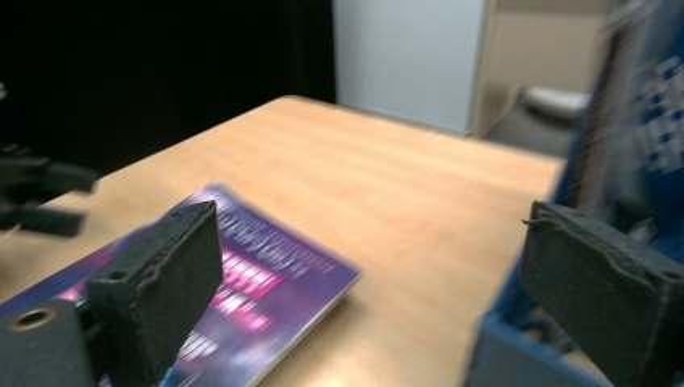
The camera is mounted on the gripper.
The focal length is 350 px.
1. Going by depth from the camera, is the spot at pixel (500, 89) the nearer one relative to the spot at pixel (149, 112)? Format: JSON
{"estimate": false}
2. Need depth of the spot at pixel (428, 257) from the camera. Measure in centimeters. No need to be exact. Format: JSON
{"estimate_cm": 30}
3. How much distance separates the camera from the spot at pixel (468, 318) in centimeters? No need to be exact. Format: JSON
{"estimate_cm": 25}
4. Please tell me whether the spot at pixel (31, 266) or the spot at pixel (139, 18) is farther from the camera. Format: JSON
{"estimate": "spot at pixel (139, 18)"}
